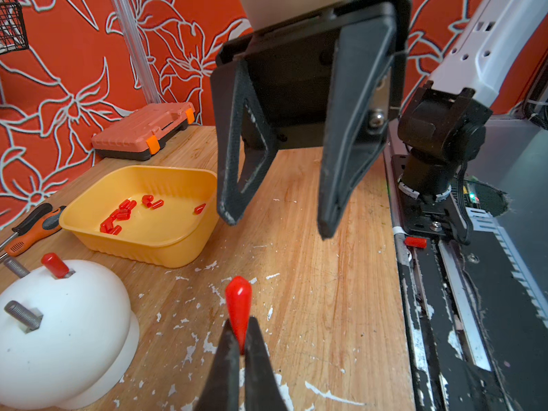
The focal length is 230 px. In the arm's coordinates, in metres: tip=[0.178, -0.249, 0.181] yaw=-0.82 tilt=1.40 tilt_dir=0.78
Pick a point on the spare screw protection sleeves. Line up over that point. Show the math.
Spare screw protection sleeves: at (121, 213)
Spot straight below the gripper: (240, 329)
Offset right in the image ≈ -0.251 m
Offset up in the image ≈ 0.285 m
Image right, in the arm's axes = (cos(yaw), sin(yaw)) = (cos(-0.82), sin(-0.82)) = (0.682, -0.731)
Image up, in the arm's axes = (-sin(yaw), cos(yaw)) = (0.731, 0.682)
Move = offset right × image right + offset up × image up = -0.251 × (0.682, -0.731) + 0.285 × (0.731, 0.682) = (0.037, 0.378) m
New position = tip + move = (0.178, -0.249) + (0.037, 0.378) = (0.215, 0.129) m
Distance to move = √(0.037² + 0.378²) = 0.380 m
Lined up to begin with (within 0.02 m)? 0.380 ≥ 0.02, so no
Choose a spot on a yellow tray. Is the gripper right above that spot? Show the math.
Yellow tray: at (157, 245)
Spot straight below the gripper: (240, 329)
Offset right in the image ≈ -0.123 m
Offset up in the image ≈ 0.151 m
Image right, in the arm's axes = (cos(yaw), sin(yaw)) = (cos(-0.82), sin(-0.82)) = (0.682, -0.731)
Image up, in the arm's axes = (-sin(yaw), cos(yaw)) = (0.731, 0.682)
Move = offset right × image right + offset up × image up = -0.123 × (0.682, -0.731) + 0.151 × (0.731, 0.682) = (0.026, 0.193) m
New position = tip + move = (0.178, -0.249) + (0.026, 0.193) = (0.204, -0.056) m
Distance to move = √(0.026² + 0.193²) = 0.195 m
Lined up (within 0.02 m)? 0.195 ≥ 0.02, so no
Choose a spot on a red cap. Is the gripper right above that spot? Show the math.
Red cap: at (54, 264)
Spot straight below the gripper: (240, 329)
Offset right in the image ≈ -0.170 m
Offset up in the image ≈ 0.082 m
Image right, in the arm's axes = (cos(yaw), sin(yaw)) = (cos(-0.82), sin(-0.82)) = (0.682, -0.731)
Image up, in the arm's axes = (-sin(yaw), cos(yaw)) = (0.731, 0.682)
Move = offset right × image right + offset up × image up = -0.170 × (0.682, -0.731) + 0.082 × (0.731, 0.682) = (-0.056, 0.180) m
New position = tip + move = (0.178, -0.249) + (-0.056, 0.180) = (0.122, -0.069) m
Distance to move = √((-0.056)² + 0.180²) = 0.189 m
Lined up (within 0.02 m)? 0.189 ≥ 0.02, so no
